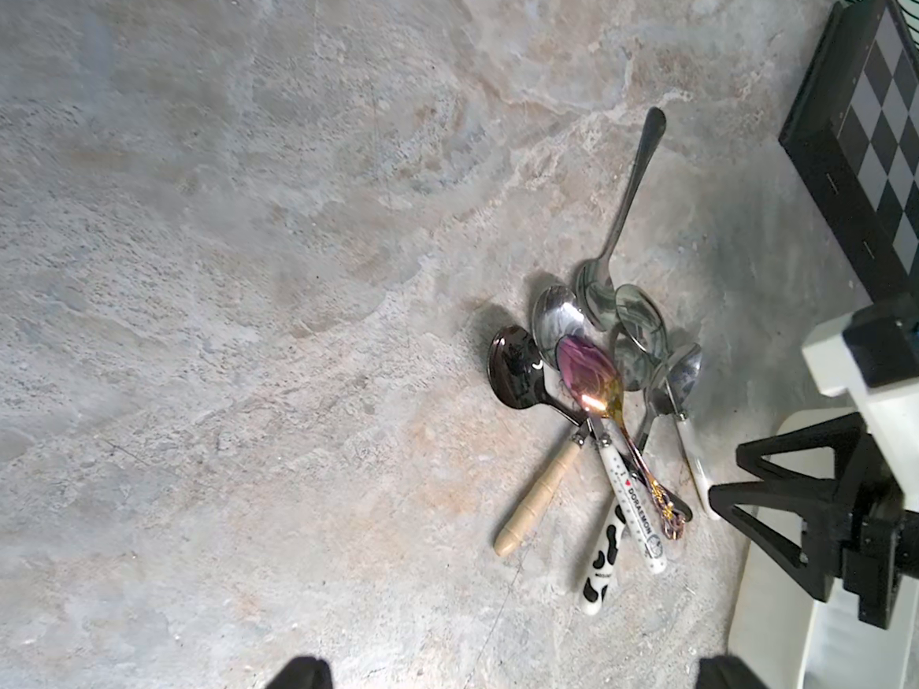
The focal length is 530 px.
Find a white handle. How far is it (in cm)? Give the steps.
Position in the image: (684, 424)
Edge pixels: (681, 417), (713, 520)
Apparent size = sqrt((713 - 681)^2 + (520 - 417)^2) = 108 px
Real size ≈ 7.8 cm
Distance from the camera = focal length * real size / apparent size = 530 * 7.8 / 108 = 38.3 cm
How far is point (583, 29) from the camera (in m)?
0.328
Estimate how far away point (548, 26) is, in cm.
31.3
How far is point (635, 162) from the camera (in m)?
0.353
